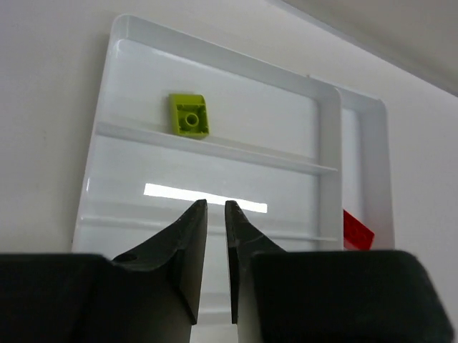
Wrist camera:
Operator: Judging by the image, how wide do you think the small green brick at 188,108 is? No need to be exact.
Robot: About 3 centimeters
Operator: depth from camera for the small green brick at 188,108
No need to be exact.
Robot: About 27 centimeters
